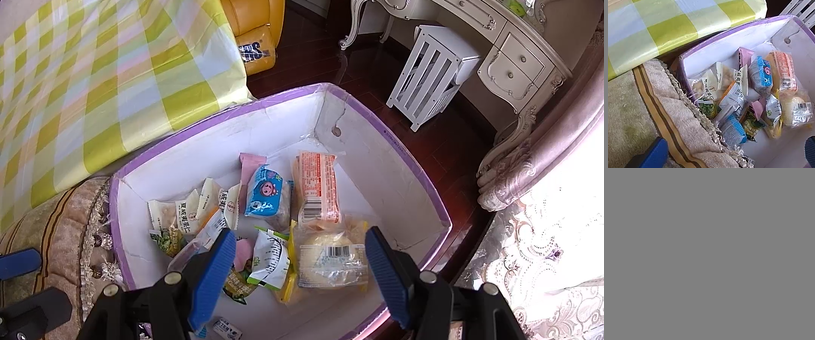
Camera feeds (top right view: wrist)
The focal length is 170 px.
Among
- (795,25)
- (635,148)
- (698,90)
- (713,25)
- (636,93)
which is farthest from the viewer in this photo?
(795,25)

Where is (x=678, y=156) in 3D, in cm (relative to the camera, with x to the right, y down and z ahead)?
(-2.4, 5.1, 10.7)

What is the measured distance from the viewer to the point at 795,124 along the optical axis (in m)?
0.304

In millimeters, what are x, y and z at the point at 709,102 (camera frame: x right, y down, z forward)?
(-3, 29, 250)

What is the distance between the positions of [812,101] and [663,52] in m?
0.397

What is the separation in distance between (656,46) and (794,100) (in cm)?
28.1

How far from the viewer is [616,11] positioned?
0.606 feet

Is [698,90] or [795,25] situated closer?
[698,90]

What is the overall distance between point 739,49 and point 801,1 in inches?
37.47

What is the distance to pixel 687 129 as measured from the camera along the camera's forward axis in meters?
0.128

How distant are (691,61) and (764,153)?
8.94 inches

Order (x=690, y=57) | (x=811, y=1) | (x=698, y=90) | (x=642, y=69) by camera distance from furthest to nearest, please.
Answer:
(x=811, y=1)
(x=698, y=90)
(x=690, y=57)
(x=642, y=69)

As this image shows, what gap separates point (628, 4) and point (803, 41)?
377 mm

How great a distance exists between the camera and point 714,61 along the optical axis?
332 millimetres

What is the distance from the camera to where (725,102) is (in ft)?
0.979

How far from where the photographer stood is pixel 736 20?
9.32 inches

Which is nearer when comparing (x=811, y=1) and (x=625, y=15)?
(x=625, y=15)

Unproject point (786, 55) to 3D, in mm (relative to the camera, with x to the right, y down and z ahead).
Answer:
(173, -70, 354)

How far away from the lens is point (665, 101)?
146 millimetres

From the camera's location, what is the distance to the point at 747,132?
0.292 meters

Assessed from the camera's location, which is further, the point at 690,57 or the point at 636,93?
the point at 690,57

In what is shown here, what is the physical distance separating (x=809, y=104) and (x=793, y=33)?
179 millimetres

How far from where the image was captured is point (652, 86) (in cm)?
15.8
